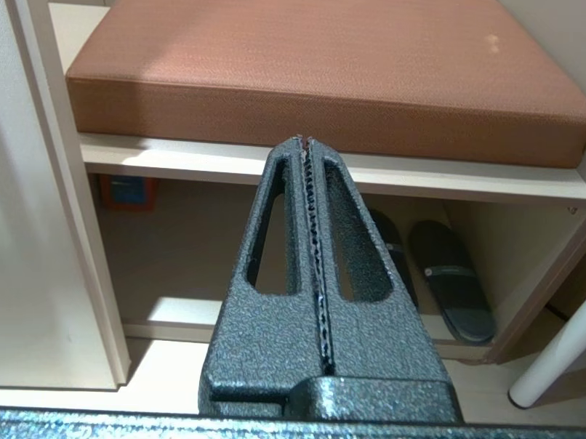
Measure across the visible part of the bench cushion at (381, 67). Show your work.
Actual size ≈ 66.9 cm
Edges: (84, 45), (573, 82)
Apparent size = √((573 − 84)² + (82 − 45)²) = 490 px
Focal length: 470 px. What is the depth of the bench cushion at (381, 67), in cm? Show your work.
Distance from the camera = focal length × actual size / apparent size = 470 × 66.9 / 490 = 64.2 cm
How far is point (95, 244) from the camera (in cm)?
59.9
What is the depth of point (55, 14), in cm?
91.1
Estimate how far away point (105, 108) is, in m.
0.606
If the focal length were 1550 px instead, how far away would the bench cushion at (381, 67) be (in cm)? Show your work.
Distance from the camera = focal length × actual size / apparent size = 1550 × 66.9 / 490 = 211.6 cm
